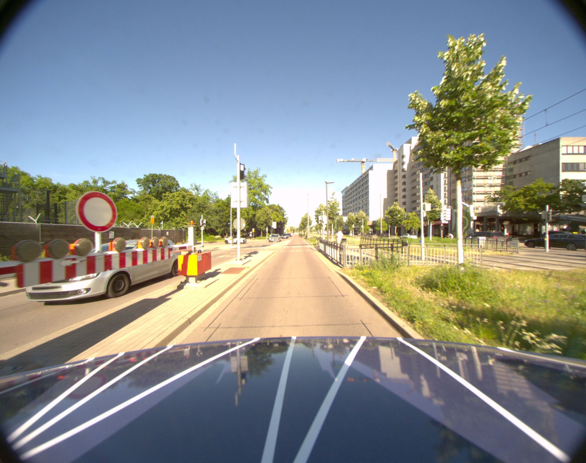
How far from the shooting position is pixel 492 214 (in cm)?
3758

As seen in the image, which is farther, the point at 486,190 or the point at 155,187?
the point at 155,187

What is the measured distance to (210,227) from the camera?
158ft

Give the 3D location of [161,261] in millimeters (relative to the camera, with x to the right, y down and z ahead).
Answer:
(-2792, 590, 4337)

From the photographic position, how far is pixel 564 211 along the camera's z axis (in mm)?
32682

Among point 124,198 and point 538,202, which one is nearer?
point 538,202

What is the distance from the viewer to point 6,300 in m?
2.04

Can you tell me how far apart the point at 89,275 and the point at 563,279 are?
1229 centimetres

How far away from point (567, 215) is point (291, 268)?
5463 centimetres

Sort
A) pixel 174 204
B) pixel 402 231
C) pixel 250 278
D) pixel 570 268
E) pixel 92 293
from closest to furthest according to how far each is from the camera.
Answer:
1. pixel 92 293
2. pixel 250 278
3. pixel 570 268
4. pixel 174 204
5. pixel 402 231

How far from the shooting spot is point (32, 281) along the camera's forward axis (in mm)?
2231

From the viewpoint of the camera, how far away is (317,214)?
111 ft

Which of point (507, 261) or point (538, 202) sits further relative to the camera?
point (538, 202)

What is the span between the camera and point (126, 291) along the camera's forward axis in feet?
18.2

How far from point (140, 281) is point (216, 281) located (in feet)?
6.85

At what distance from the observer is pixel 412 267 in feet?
25.9

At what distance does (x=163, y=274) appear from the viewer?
7046 millimetres

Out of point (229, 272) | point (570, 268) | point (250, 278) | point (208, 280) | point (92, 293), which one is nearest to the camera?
point (92, 293)

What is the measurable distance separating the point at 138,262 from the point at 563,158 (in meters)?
72.4

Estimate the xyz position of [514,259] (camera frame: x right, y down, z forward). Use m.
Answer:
(12.76, 1.46, 11.91)

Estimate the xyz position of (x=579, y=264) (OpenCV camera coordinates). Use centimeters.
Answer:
(1366, 146, 984)

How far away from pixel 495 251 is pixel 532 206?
90.9ft

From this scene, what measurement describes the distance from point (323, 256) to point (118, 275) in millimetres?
11342
